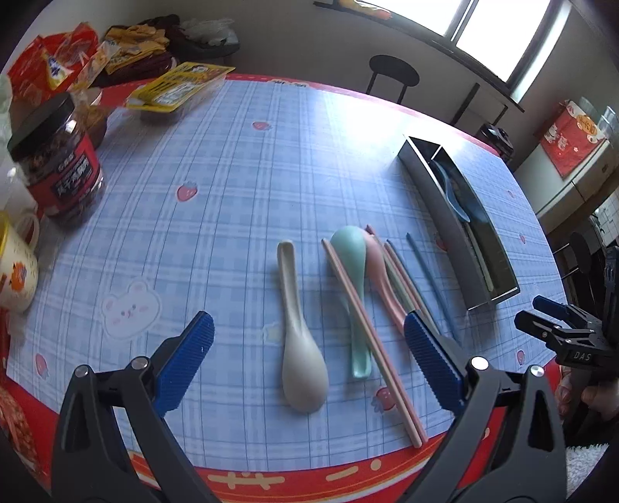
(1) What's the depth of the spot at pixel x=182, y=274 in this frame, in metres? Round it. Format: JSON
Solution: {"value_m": 0.19}
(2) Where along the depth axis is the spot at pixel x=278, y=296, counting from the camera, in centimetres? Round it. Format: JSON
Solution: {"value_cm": 21}
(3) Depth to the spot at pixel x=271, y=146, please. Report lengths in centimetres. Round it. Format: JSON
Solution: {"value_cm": 30}
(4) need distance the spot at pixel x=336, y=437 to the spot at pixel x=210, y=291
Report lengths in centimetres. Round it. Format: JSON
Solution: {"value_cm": 17}
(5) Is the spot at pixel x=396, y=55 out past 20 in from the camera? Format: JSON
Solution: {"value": true}
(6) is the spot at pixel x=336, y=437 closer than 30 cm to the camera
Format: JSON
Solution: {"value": true}
